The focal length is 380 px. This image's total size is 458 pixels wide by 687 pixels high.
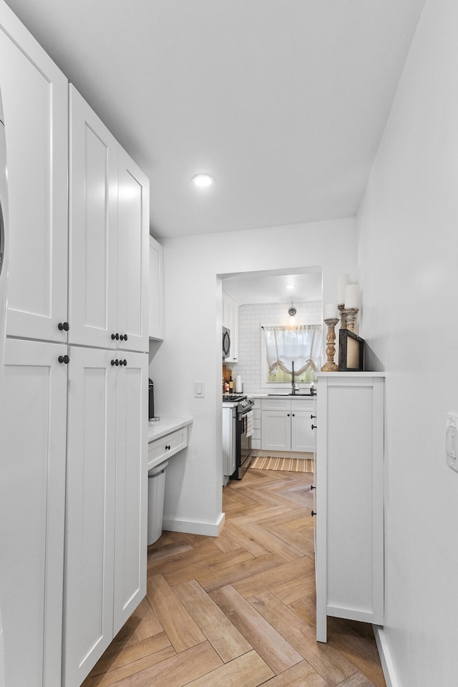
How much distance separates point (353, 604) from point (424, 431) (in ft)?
3.64

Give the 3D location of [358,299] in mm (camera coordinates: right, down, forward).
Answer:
(852, -290, 2482)

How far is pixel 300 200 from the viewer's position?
8.04 ft

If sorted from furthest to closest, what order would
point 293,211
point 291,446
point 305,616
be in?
point 291,446, point 293,211, point 305,616

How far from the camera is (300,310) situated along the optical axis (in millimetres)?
5902

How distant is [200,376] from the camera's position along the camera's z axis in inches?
117

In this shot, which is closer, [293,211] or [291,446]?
[293,211]

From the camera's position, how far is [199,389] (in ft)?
9.73

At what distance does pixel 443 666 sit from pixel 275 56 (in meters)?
1.88

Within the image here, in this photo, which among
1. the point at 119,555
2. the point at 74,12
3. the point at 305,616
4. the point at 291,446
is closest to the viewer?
the point at 74,12

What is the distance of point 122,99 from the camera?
1529 millimetres

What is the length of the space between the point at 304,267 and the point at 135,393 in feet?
5.41

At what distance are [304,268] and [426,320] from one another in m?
1.82

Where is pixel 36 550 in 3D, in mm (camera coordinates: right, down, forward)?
(-568, 610, 1108)

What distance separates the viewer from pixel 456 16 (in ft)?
2.85

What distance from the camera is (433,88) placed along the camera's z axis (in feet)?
3.38

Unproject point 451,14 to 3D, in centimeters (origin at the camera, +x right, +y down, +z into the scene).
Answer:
(53, -78, 90)

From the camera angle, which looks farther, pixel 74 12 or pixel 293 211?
pixel 293 211

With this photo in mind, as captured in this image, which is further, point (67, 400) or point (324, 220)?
point (324, 220)

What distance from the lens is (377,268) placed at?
1.85 meters

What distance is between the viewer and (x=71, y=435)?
1290 millimetres

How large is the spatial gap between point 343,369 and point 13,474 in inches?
60.7

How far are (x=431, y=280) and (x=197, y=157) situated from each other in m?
1.42
